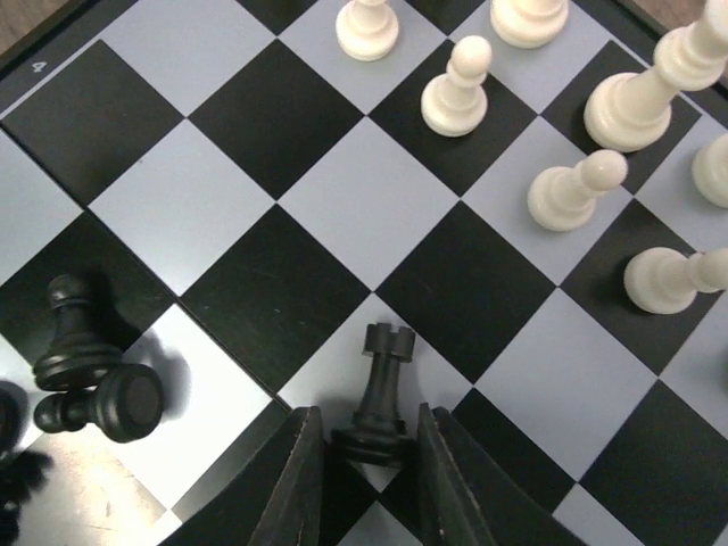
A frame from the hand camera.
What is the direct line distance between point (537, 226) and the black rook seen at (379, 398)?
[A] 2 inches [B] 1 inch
[A]
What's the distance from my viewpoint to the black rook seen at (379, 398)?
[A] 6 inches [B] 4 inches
[B]
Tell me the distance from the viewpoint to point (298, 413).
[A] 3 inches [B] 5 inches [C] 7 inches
[A]
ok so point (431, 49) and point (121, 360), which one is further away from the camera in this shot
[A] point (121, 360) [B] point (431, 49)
[B]
